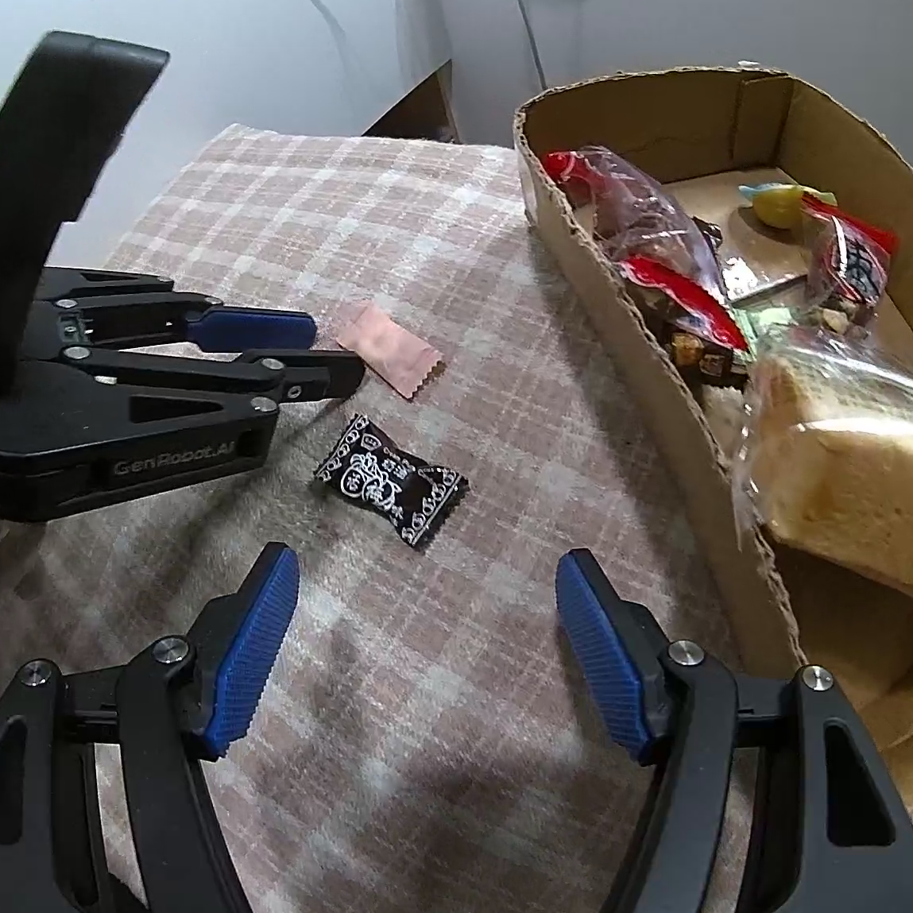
<question>To pick up the pink sachet, how wide is it across, in centimeters?</question>
<answer>2.1</answer>
<question>Estimate the distance between the camera and the pink sachet. Use centimeters.</question>
<answer>19.4</answer>
<question>How distant is the pink sachet at (x=400, y=355) from the black plum candy wrapper at (x=369, y=470), in centimeters?</question>
<answer>5.1</answer>
